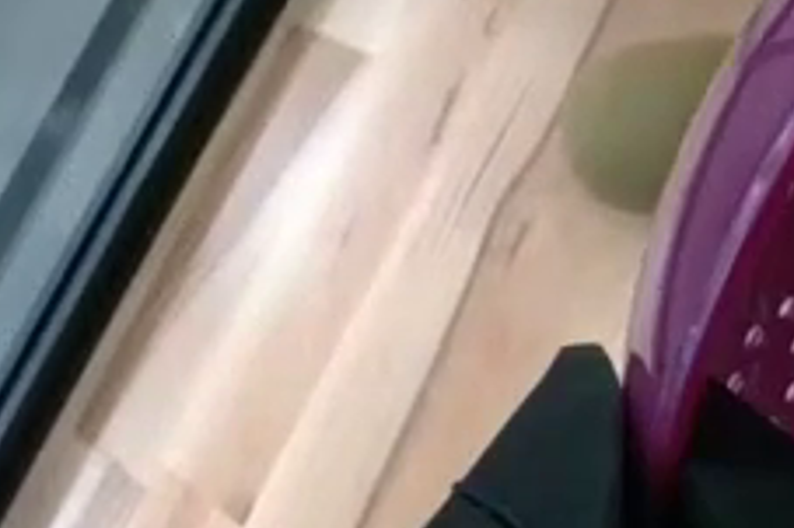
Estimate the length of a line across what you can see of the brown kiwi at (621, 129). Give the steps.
Actual span ≈ 4.8 cm
Edge pixels: (591, 193), (665, 38)
Span in pixels = √((665 − 591)² + (193 − 38)²) = 172 px
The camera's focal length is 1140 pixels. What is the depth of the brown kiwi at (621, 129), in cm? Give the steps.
Distance from the camera = focal length × actual span ÷ span in pixels = 1140 × 4.8 ÷ 172 = 31.8 cm
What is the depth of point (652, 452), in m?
0.086
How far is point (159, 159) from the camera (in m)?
0.420
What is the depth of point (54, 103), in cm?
175.1
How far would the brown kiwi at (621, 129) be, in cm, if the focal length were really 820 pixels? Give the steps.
Distance from the camera = focal length × actual span ÷ span in pixels = 820 × 4.8 ÷ 172 = 22.9 cm
